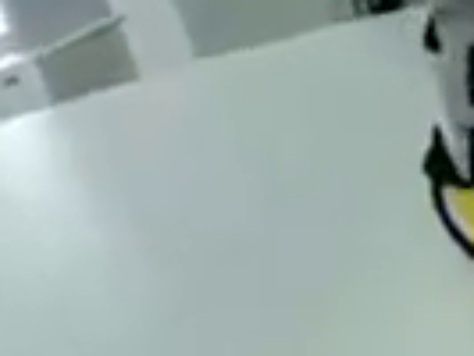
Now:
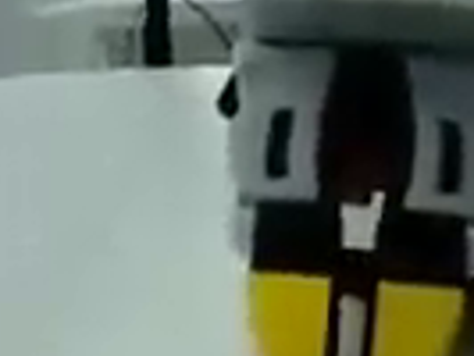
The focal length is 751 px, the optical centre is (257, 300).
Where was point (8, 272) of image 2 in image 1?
[237, 245]
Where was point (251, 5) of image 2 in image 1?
moved
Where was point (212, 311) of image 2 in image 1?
[418, 257]
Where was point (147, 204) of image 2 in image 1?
[367, 158]
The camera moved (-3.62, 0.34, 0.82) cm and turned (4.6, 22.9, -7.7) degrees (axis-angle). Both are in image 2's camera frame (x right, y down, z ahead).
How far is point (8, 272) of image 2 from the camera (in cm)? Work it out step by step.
In image 1: (237, 245)
Lens distortion: too large to triangulate
Estimated depth ~ 31.7 cm
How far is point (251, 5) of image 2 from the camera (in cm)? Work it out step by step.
In image 1: it moved, so can't triangulate
Estimated depth ~ 21.0 cm
